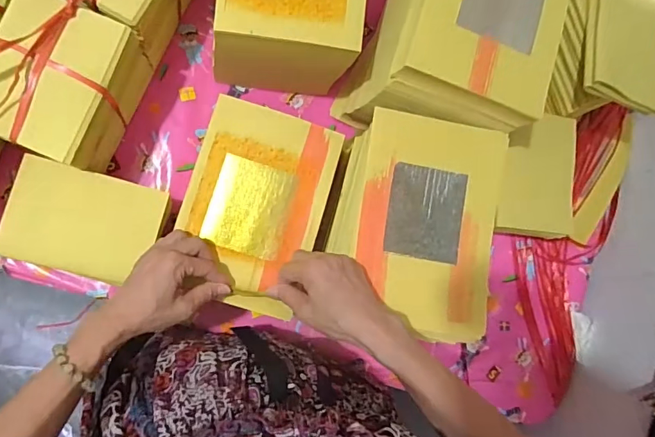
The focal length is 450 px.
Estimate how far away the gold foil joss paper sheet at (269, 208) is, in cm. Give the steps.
Opposite edges: (285, 113), (226, 301)
Real size ≈ 23.2 cm
Apparent size = √((285 - 226)² + (301 - 113)²) = 197 px
Distance = focal length × real size / apparent size = 450 × 23.2 / 197 = 53.0 cm
